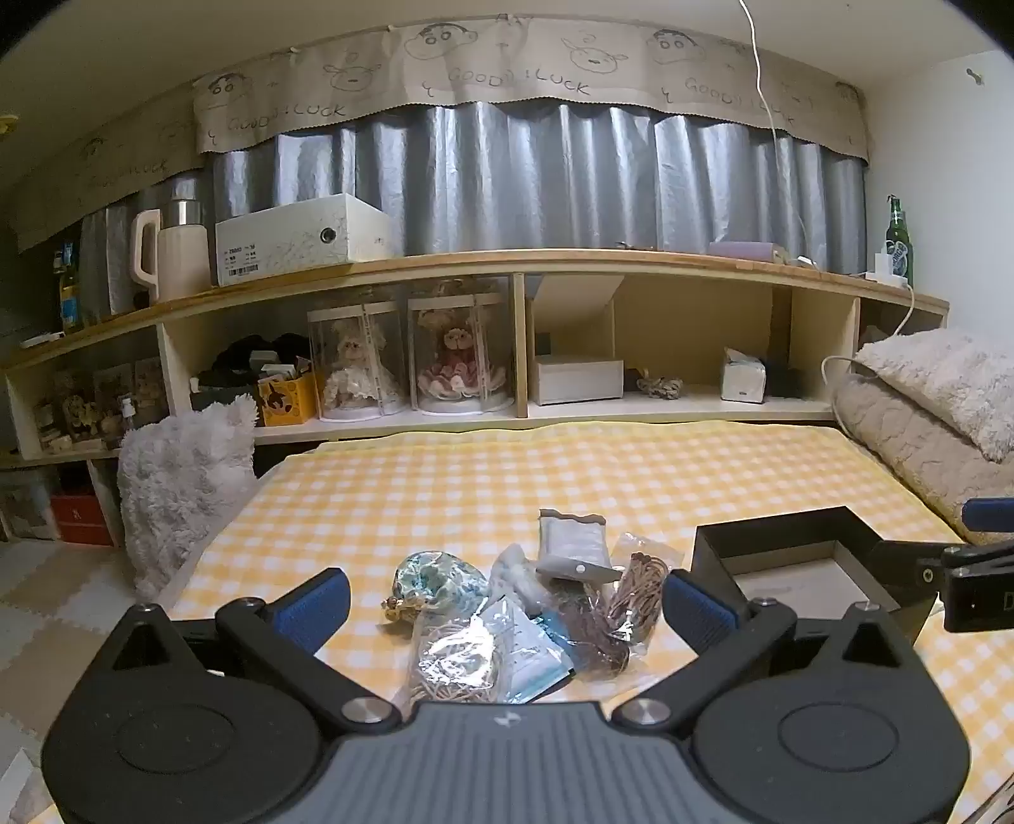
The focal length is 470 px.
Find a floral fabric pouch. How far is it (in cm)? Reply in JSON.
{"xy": [437, 584], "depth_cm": 40.5}
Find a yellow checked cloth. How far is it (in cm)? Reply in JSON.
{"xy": [444, 481], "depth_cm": 64.5}
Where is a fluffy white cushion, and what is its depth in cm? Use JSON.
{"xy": [184, 481], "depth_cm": 67.4}
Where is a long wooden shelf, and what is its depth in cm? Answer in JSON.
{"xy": [507, 267], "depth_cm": 70.3}
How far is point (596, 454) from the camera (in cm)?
71.1
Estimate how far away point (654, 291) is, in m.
0.949
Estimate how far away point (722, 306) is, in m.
0.967
